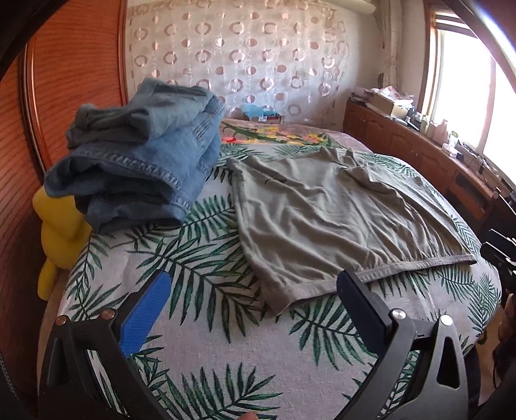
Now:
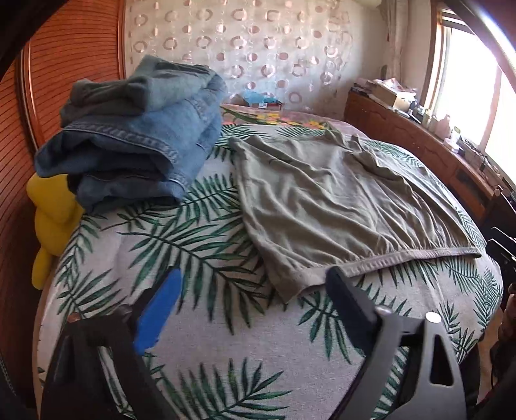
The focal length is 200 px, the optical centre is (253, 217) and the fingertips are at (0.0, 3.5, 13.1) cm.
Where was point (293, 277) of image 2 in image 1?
[283, 292]
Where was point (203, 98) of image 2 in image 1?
[201, 123]
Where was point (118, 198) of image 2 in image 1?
[125, 219]
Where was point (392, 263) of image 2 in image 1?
[381, 276]
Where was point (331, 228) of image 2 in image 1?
[321, 245]
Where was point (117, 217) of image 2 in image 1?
[124, 236]
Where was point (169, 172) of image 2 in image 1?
[171, 197]
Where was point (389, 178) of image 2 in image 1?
[382, 192]
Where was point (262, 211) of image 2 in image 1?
[256, 231]
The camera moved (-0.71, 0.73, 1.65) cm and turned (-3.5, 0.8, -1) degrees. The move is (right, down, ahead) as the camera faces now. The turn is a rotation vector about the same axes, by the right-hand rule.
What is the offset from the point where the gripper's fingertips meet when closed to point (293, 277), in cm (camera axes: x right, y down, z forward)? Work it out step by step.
Match in image 1: (283, 292)
Lens distortion: small
Corrected for the turn = (283, 292) rotated by (3.5, -0.8, 1) degrees = (278, 279)
Parallax in x = 278 - 293 = -15 px
Pixels from centre = 278 - 253 = 25 px
Depth = (focal length × move right - pixels from centre × move ahead) / parallax = (200 × (-0.71) - 25 × 1.65) / (-15) = (-142 - 41.25) / (-15) = -183.25 / (-15) = 12.2 cm
Right of the camera ≈ 2.6 cm
Down from the camera ≈ 3.8 cm
Offset = (right, down, depth) - fingertips = (2.6, 3.8, 12.2) - (0.0, 3.5, 13.1) = (2.6, 0.3, -0.9) cm
Between the fingers? maybe
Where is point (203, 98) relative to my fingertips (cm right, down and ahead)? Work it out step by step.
Match in image 1: (201, 123)
Lens distortion: too large to triangulate
Estimated depth ≈ 20.3 cm
Right of the camera ≈ -5.9 cm
Down from the camera ≈ -14.2 cm
Offset = (right, down, depth) - fingertips = (-5.9, -14.2, 20.3) - (0.0, 3.5, 13.1) = (-5.9, -17.7, 7.2) cm
Between the fingers? no
